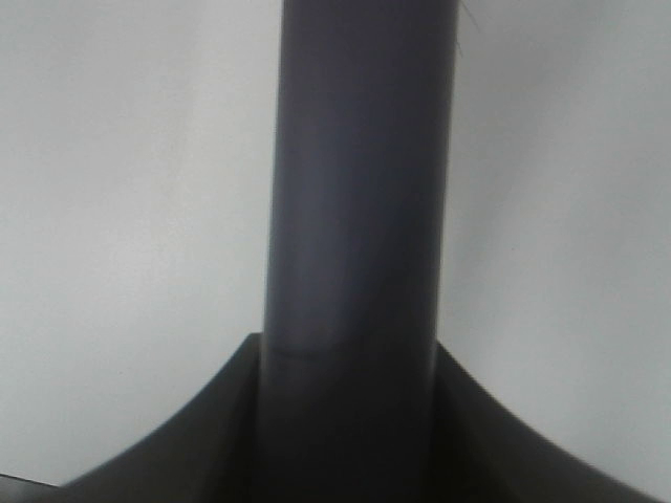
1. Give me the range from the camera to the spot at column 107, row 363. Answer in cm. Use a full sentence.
The depth of the spot at column 107, row 363 is 29.3 cm.
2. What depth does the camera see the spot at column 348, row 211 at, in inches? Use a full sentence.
The z-distance from the camera to the spot at column 348, row 211 is 3.1 in.
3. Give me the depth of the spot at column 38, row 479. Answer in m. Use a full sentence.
The estimated depth of the spot at column 38, row 479 from the camera is 0.316 m.
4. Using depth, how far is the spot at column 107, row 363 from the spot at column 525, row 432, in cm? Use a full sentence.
Between the spot at column 107, row 363 and the spot at column 525, row 432, the distance is 26.8 cm.
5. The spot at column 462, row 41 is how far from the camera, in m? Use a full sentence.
The distance between the lens and the spot at column 462, row 41 is 0.247 m.
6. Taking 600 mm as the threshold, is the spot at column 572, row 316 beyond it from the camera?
nope
